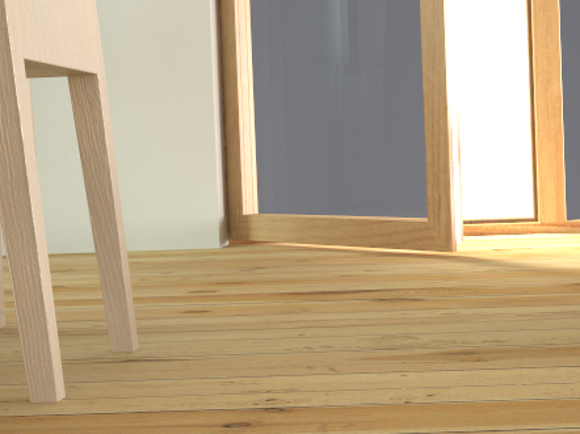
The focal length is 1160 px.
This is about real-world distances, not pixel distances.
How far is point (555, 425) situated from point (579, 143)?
2410mm

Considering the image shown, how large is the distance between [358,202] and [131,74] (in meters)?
0.82

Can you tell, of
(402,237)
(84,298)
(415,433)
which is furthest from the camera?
(402,237)

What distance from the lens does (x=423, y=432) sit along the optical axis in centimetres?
111

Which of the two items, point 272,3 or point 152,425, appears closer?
point 152,425

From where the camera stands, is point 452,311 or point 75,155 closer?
point 452,311

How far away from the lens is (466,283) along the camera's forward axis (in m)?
2.26

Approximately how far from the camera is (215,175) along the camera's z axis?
3397mm

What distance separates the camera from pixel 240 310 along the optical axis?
6.70ft

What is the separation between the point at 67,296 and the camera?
7.77 feet

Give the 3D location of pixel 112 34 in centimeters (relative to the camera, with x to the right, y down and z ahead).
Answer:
(-51, -53, 341)

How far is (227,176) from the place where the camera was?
11.6 feet

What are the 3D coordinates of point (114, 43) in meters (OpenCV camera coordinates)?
(-0.50, -0.50, 3.41)

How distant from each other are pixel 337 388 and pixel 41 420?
1.05 feet

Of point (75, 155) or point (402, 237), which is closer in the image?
point (402, 237)

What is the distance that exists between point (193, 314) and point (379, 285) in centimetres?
44

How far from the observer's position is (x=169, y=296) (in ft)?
7.50

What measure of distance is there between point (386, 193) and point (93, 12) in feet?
4.68

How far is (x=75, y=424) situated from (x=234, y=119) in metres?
2.28

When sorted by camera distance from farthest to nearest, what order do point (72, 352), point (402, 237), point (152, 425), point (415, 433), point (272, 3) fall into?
point (272, 3) → point (402, 237) → point (72, 352) → point (152, 425) → point (415, 433)

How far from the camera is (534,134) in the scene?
3.43 meters

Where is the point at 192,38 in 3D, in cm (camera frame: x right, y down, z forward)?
(-28, -51, 338)

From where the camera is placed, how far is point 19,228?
1342mm
